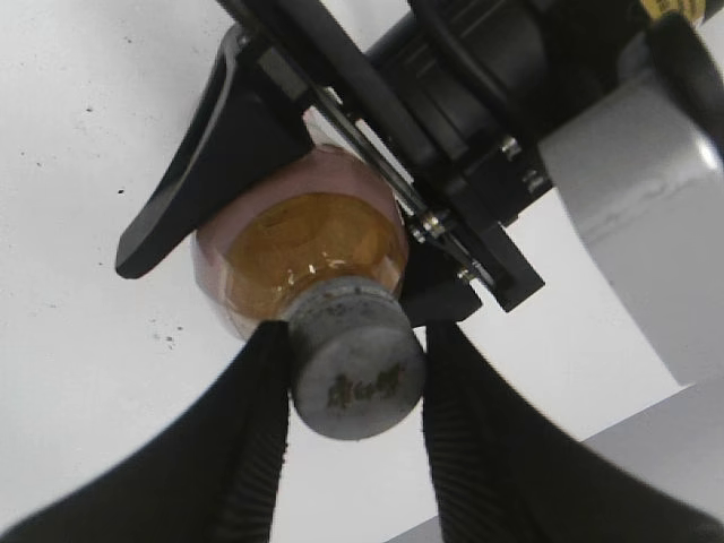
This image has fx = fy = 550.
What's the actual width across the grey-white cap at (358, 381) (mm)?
25mm
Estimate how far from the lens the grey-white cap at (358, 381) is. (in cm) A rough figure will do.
11cm
